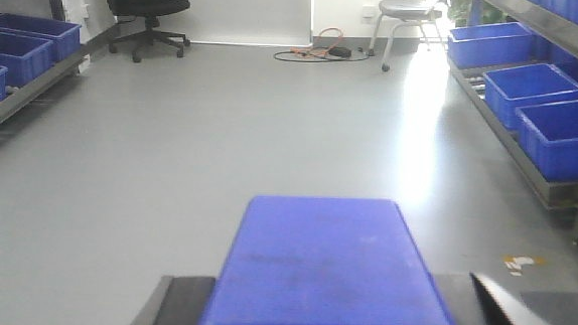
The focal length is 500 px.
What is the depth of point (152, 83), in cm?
333.7
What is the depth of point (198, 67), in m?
3.641
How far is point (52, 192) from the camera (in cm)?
208.6
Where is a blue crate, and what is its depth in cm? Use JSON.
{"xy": [536, 84], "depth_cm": 242.2}
